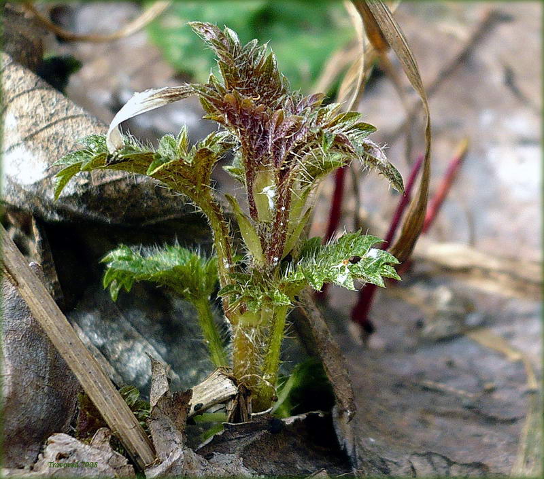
Q: What's the straight distance from the young nettle shoot at pixel column 268, row 207 over to the green leaf at pixel column 152, row 161? Use metres. Leave out the unit.
A: 0.014
Q: Point column 258, row 114 and the light green stalk at pixel column 270, row 360: distance? Use metres. Leave out the unit.
A: 0.029
Q: At what distance from the camera does the young nettle shoot appear? Use metres. Leave out the unit.
A: 0.099
Q: what is distance of the green leaf at pixel column 152, row 161 to the camera
Use metres. Leave out the unit.
A: 0.093
Q: What's the camera's distance to the light green stalk at pixel column 270, row 360? Use metres. Leave out the unit.
A: 0.103
Q: Compute the depth of point column 258, row 114 in camera coordinates. Use metres. Leave out the unit.
A: 0.093
